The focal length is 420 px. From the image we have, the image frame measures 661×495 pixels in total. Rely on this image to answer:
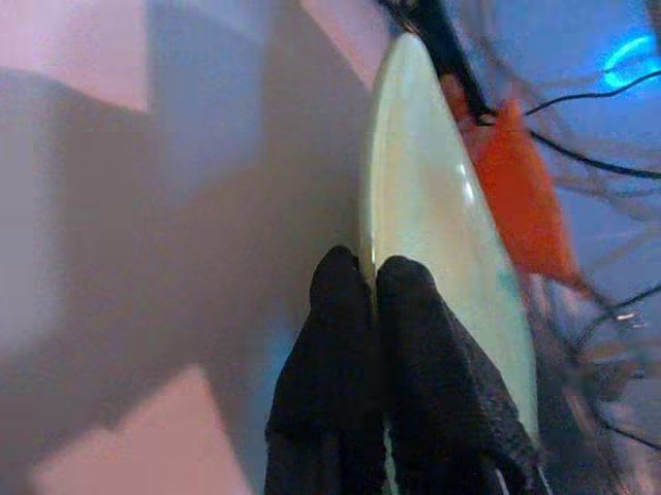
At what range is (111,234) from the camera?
8.9 cm

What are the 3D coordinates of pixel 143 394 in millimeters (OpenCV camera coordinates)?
(-40, 30, 85)

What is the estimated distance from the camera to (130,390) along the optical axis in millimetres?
84

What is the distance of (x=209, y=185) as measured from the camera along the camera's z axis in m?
0.115

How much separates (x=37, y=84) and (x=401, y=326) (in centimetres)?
8.8

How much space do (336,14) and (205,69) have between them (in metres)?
0.132

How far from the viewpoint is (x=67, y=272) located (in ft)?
0.264

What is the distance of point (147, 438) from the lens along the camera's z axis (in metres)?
0.084

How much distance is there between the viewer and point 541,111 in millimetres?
457

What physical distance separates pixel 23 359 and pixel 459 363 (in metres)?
0.073

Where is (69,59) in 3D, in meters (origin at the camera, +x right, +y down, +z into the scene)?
(-0.060, -0.042, 0.093)

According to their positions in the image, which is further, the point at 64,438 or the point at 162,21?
the point at 162,21

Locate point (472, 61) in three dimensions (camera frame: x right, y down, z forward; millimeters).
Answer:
(147, -203, 449)

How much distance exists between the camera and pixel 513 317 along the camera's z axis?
254 mm

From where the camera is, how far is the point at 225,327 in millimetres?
105

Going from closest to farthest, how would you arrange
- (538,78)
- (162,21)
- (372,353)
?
(372,353) < (162,21) < (538,78)

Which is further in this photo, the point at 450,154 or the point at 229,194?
the point at 450,154

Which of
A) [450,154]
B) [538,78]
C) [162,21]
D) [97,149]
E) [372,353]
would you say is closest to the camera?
[372,353]

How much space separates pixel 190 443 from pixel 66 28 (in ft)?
0.320

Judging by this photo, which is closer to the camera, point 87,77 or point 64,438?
point 64,438

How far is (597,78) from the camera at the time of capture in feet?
1.401

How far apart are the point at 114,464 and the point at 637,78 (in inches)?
20.66
